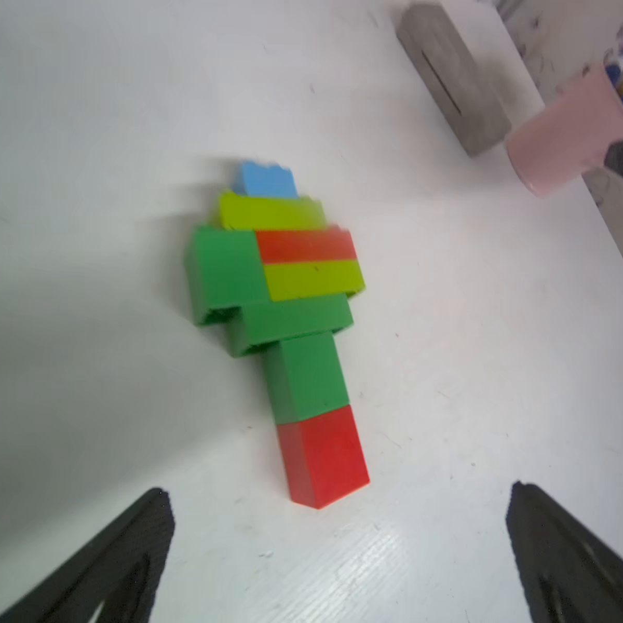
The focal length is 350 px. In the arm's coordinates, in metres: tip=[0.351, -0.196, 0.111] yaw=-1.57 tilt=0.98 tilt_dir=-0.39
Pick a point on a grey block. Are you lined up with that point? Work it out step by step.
Grey block: at (450, 81)
Going straight down, the gripper lands at: (243, 487)
Gap right in the image: about 0.171 m
Gap up in the image: about 0.364 m
Image right, in the arm's axes = (cos(yaw), sin(yaw)) = (cos(-1.57), sin(-1.57)) = (0.001, -1.000)
Image up, in the arm's axes = (-sin(yaw), cos(yaw)) = (1.000, 0.001)
Move = gap right * image right + gap up * image up = 0.171 * (0.001, -1.000) + 0.364 * (1.000, 0.001) = (0.364, -0.171) m
New position = tip + move = (0.351, -0.196) + (0.364, -0.171) = (0.715, -0.367) m
Distance to move = sqrt(0.364^2 + (-0.171)^2) = 0.402 m
Lined up (within 0.02 m)? 0.402 >= 0.02, so no
